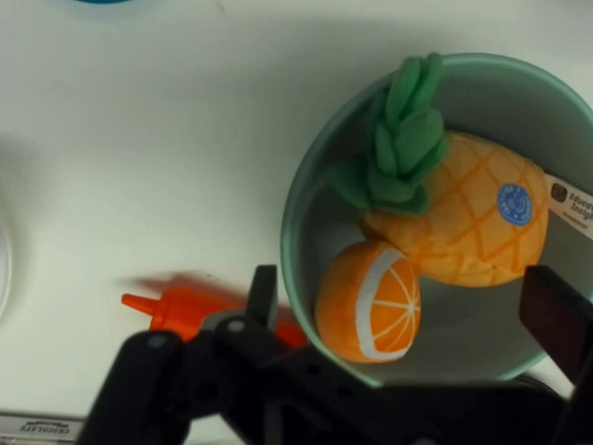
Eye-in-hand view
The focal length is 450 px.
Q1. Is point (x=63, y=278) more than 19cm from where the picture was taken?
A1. yes

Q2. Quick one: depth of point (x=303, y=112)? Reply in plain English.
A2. The depth is 27.2cm.

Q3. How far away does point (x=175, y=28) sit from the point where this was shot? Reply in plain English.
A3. The camera is 25.3cm from point (x=175, y=28).

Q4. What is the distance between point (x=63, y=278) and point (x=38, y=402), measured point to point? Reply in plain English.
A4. Roughly 8.9cm in a straight line.

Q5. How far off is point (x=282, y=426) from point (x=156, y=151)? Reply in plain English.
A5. I'd say 20.6cm.

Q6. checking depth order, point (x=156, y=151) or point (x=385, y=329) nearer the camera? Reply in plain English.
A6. The closer one is point (x=385, y=329).

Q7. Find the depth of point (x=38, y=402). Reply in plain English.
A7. About 30.0cm.

